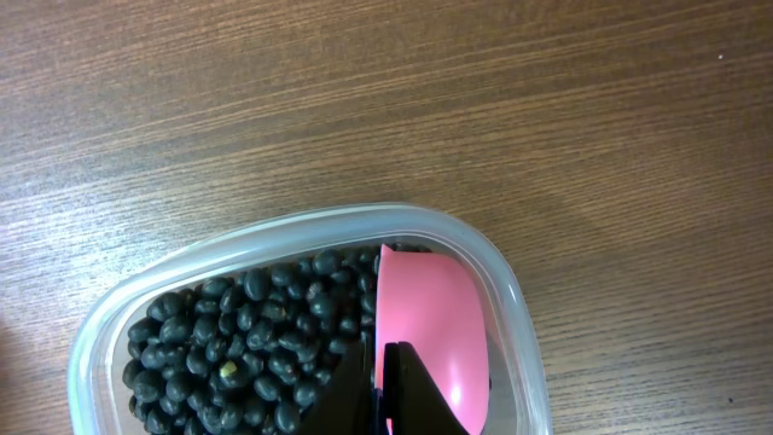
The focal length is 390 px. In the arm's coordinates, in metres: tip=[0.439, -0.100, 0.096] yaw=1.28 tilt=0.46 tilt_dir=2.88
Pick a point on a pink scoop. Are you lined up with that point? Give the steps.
Pink scoop: at (428, 306)
Going straight down, the gripper lands at: (384, 326)
Error right in the image ≈ 0.015 m
Error up in the image ≈ 0.007 m
Image right, in the arm's axes = (cos(yaw), sin(yaw)) = (cos(1.28), sin(1.28)) = (0.287, 0.958)
Image up, in the arm's axes = (-sin(yaw), cos(yaw)) = (-0.958, 0.287)
Move = error right · image right + error up · image up = 0.015 · (0.287, 0.958) + 0.007 · (-0.958, 0.287) = (-0.002, 0.016) m
Target = tip + move = (0.439, -0.100) + (-0.002, 0.016) = (0.437, -0.084) m
Distance to move = √((-0.002)² + 0.016²) = 0.016 m
Lined up (within 0.02 m)? 0.016 < 0.02, so yes
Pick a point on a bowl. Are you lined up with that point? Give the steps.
Bowl: at (288, 236)
Going straight down, the gripper lands at: (384, 326)
Error right in the image ≈ -0.032 m
Error up in the image ≈ 0.030 m
Image right, in the arm's axes = (cos(yaw), sin(yaw)) = (cos(1.28), sin(1.28)) = (0.287, 0.958)
Image up, in the arm's axes = (-sin(yaw), cos(yaw)) = (-0.958, 0.287)
Move = error right · image right + error up · image up = -0.032 · (0.287, 0.958) + 0.030 · (-0.958, 0.287) = (-0.038, -0.022) m
Target = tip + move = (0.439, -0.100) + (-0.038, -0.022) = (0.401, -0.122) m
Distance to move = √((-0.038)² + (-0.022)²) = 0.044 m
Lined up (within 0.02 m)? 0.044 ≥ 0.02, so no
